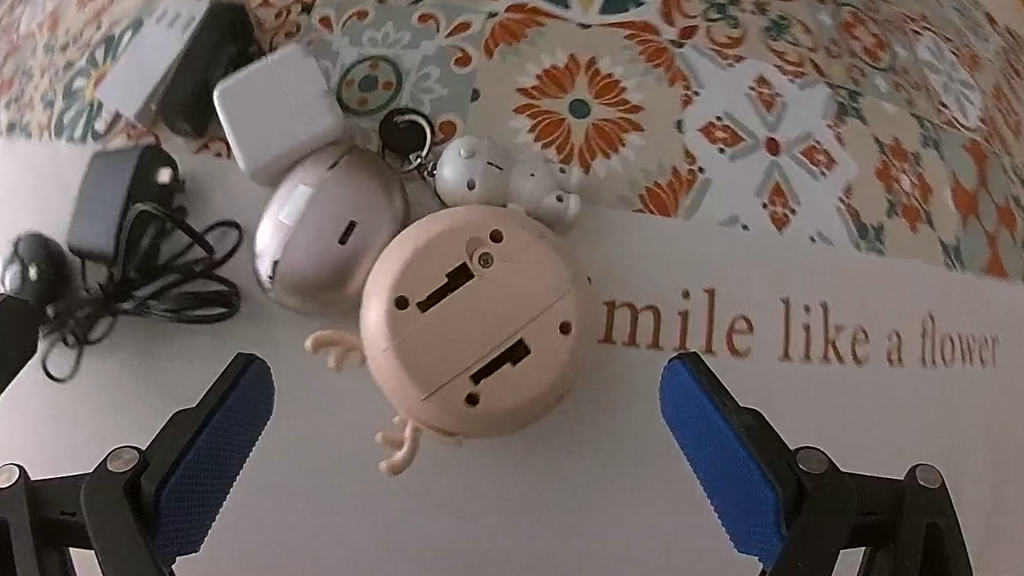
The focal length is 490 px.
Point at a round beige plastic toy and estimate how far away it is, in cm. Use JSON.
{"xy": [470, 322], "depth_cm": 13.1}
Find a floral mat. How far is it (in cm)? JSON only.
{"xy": [731, 90], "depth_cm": 19.3}
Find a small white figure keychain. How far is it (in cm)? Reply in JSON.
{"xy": [498, 175], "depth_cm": 16.3}
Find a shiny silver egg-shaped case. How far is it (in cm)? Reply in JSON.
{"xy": [321, 243], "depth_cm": 15.1}
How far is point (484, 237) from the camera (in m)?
0.139
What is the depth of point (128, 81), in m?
0.201
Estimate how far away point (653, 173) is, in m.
0.181
